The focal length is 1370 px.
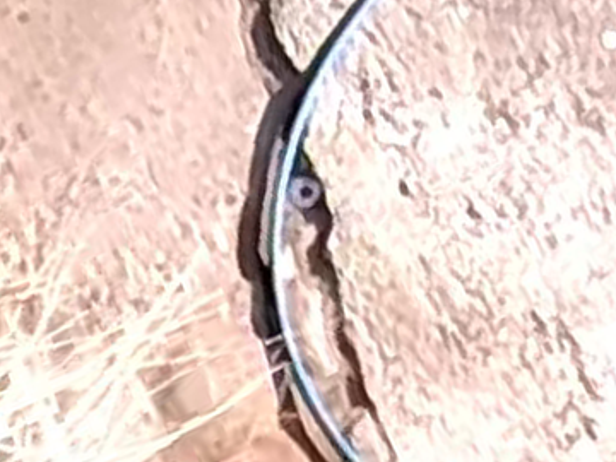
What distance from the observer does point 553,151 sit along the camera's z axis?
1.693 metres

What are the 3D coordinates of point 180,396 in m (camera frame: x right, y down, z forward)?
(-0.139, 0.180, 1.495)

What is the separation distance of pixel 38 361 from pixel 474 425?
0.483 metres

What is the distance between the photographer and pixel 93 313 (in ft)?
4.931

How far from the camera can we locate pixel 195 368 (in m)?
1.507

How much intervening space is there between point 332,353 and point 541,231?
29.8 centimetres

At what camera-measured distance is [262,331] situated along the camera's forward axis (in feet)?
5.073

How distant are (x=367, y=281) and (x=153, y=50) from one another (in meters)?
0.393

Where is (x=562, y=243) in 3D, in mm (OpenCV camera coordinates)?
(296, 14, 1644)

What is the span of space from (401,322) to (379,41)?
37.0 centimetres

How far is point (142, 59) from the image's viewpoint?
1671 mm

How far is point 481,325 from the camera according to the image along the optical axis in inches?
62.50

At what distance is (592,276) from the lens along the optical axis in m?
1.629

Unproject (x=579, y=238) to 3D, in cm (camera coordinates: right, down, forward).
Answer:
(31.6, 0.8, 164.8)

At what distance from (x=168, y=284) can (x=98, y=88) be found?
0.273 metres

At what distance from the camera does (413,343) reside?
1.567m

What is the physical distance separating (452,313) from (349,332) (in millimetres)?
123

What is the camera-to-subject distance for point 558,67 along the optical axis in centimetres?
174.0
